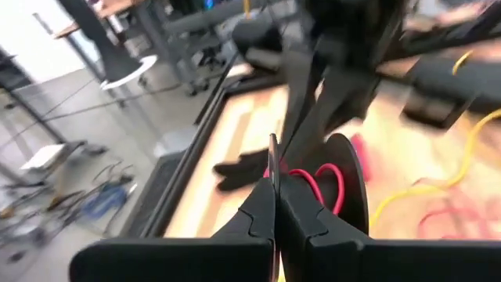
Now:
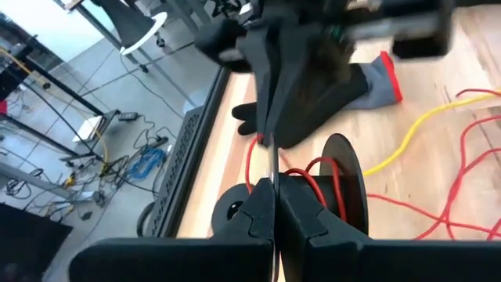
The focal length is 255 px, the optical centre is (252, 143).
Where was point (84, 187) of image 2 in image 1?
[22, 221]
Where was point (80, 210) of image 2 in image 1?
[11, 248]
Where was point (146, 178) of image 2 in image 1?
[100, 219]
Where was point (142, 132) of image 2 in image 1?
[105, 168]
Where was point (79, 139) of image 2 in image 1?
[31, 167]
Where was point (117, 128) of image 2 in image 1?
[78, 159]
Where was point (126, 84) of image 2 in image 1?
[98, 115]
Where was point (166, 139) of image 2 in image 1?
[130, 178]
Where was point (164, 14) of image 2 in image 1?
[154, 57]
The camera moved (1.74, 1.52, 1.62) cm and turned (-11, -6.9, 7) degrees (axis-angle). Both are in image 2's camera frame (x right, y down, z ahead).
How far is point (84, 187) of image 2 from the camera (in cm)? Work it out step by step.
Same point in image 1: (22, 221)
Lens distortion: small
With the camera's turn undone = (22, 221) rotated by (11, 6.9, -7) degrees = (87, 187)
Disparity in x = 87 - 84 = 3 px, too small to triangulate
Depth by eye ≈ 224.8 cm
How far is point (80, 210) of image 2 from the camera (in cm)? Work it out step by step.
Same point in image 1: (11, 248)
Lens distortion: small
With the camera's turn undone = (11, 248) rotated by (11, 6.9, -7) degrees = (85, 210)
Disparity in x = 85 - 80 = 5 px, too small to triangulate
Depth by eye ≈ 206.5 cm
